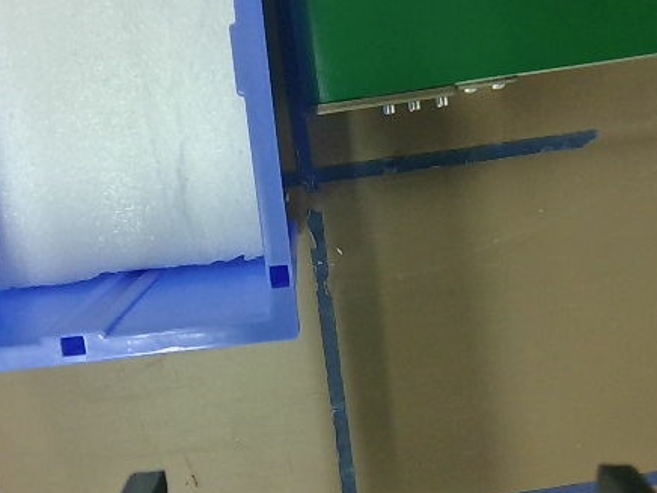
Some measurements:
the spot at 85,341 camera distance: 31.1 centimetres
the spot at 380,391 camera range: 46.8 centimetres
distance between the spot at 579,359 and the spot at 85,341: 32.1 centimetres
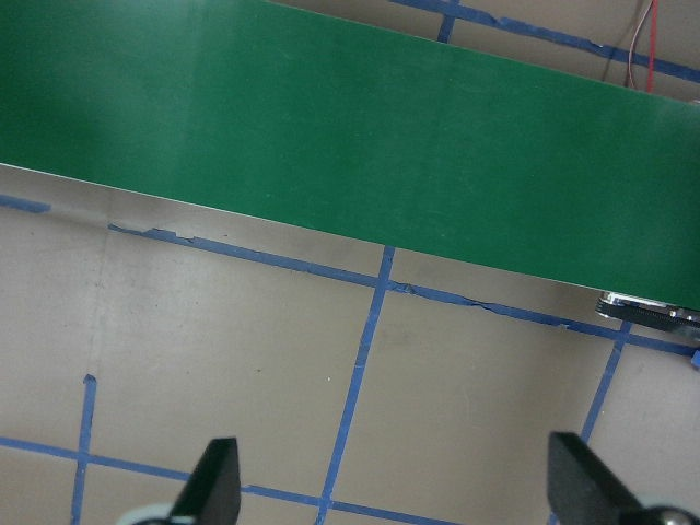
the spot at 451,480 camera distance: 51.8 centimetres
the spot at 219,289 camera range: 46.7 centimetres
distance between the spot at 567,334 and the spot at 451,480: 18.9 centimetres
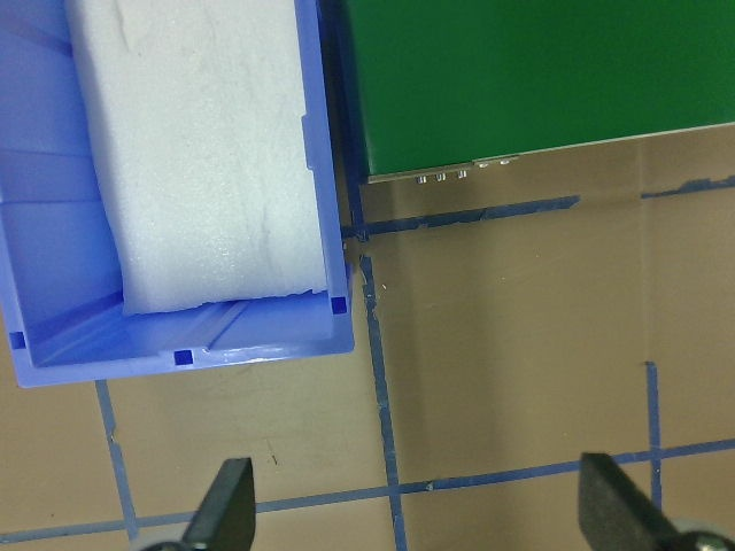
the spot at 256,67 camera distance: 39.0 centimetres
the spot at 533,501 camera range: 49.0 centimetres
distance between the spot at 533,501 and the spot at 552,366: 12.9 centimetres
